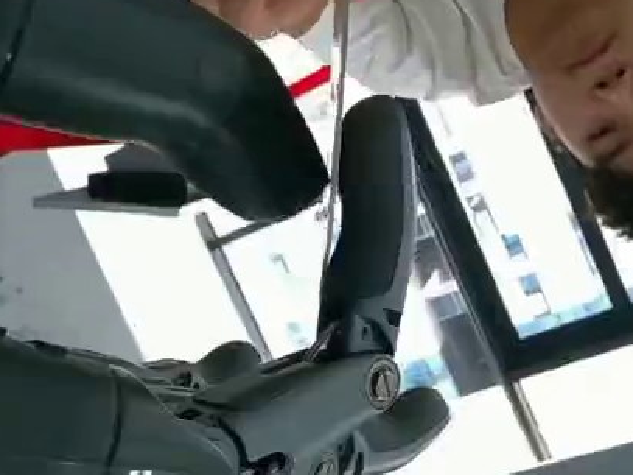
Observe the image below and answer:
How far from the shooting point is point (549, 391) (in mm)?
3675

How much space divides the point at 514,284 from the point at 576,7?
3.121 metres

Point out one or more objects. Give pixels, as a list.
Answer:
- thin pale card (341, 42)

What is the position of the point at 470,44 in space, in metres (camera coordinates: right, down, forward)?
(0.188, -0.235, 0.813)

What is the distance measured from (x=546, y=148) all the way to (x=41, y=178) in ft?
8.274

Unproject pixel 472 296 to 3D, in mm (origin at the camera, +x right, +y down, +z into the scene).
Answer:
(873, 330, 3753)

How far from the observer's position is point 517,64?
0.810 metres

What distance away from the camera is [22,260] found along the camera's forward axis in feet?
10.630

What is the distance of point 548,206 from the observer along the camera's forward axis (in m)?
3.559

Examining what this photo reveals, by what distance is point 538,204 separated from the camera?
3573 millimetres

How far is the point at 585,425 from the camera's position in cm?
362.7

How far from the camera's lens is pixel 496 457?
3.837m

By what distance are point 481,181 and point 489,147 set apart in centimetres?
18.9

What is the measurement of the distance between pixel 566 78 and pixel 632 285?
310.9 centimetres

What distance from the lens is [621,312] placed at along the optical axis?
3.482m
